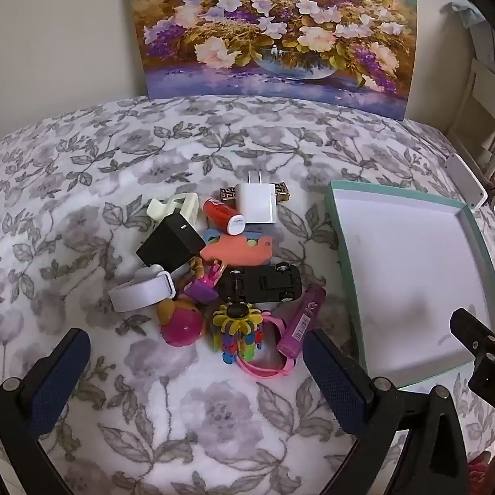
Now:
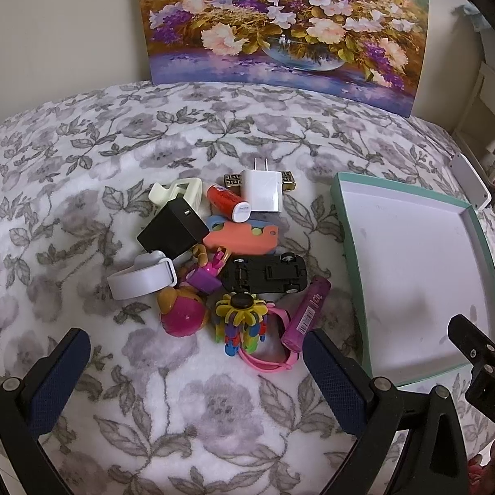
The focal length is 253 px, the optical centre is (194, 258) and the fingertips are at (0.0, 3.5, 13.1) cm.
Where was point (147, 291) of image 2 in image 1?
[147, 303]
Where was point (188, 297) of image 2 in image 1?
[186, 308]
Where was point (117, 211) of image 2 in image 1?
[117, 227]
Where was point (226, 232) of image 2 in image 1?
[222, 244]
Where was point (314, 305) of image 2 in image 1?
[309, 313]
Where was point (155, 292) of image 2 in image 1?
[155, 304]
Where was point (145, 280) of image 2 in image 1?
[145, 293]
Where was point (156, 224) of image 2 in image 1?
[155, 238]
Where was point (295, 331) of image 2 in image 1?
[290, 338]
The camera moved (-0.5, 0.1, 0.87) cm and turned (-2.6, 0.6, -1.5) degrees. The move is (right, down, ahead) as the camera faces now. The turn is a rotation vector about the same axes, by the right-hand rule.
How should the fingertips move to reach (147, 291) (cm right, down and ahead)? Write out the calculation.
In image 1: (147, 303)
Lens distortion: small
Without the rotation = (147, 303) rotated by (2.6, -0.6, 1.5) degrees = (144, 290)
Shift in x = 144 - 147 = -3 px, too small to triangulate
Estimated depth ≈ 19.3 cm
Right of the camera = (x - centre x) · depth / focal length = (147 - 194) · 19.3 / 253 = -3.6 cm
Down from the camera = (y - centre y) · depth / focal length = (291 - 258) · 19.3 / 253 = 2.5 cm
From the fingertips = (right, down, depth) - fingertips = (-3.6, 2.5, 19.3) - (0.0, 3.5, 13.1) = (-3.6, -1.0, 6.2) cm
Would closing now pinch that exact spot? no
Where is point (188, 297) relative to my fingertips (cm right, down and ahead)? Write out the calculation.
In image 1: (186, 308)
Lens distortion: small
Without the rotation = (186, 308) rotated by (2.6, -0.6, 1.5) degrees = (182, 296)
Shift in x = 182 - 188 = -6 px, too small to triangulate
Estimated depth ≈ 19.6 cm
Right of the camera = (x - centre x) · depth / focal length = (188 - 194) · 19.6 / 253 = -0.5 cm
Down from the camera = (y - centre y) · depth / focal length = (297 - 258) · 19.6 / 253 = 3.0 cm
From the fingertips = (right, down, depth) - fingertips = (-0.5, 3.0, 19.6) - (0.0, 3.5, 13.1) = (-0.5, -0.5, 6.5) cm
Would closing now pinch that exact spot? no
